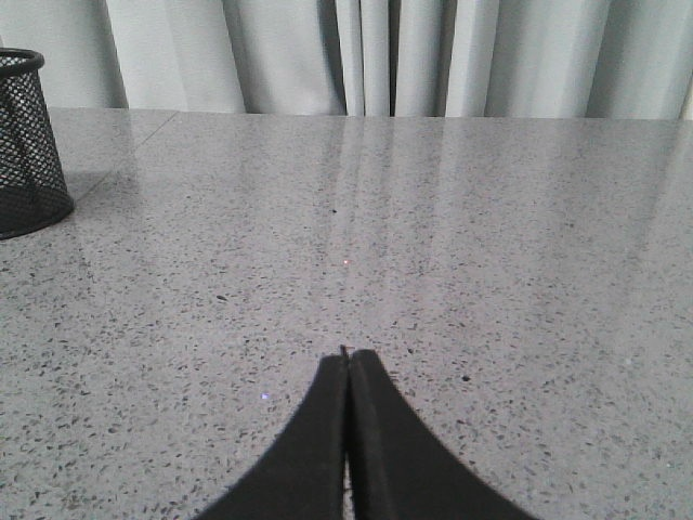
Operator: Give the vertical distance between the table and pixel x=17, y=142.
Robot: roughly 55 millimetres
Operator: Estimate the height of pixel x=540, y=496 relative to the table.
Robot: roughly 0 millimetres
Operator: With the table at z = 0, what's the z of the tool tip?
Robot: roughly 70 millimetres
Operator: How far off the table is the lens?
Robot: roughly 154 millimetres
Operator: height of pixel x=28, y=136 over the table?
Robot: roughly 57 millimetres
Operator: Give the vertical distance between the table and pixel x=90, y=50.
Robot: roughly 57 millimetres
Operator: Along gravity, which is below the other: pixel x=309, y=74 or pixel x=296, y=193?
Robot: pixel x=296, y=193
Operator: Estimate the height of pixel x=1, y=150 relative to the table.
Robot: roughly 53 millimetres
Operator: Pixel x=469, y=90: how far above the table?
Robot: roughly 23 millimetres
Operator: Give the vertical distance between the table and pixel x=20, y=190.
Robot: roughly 26 millimetres
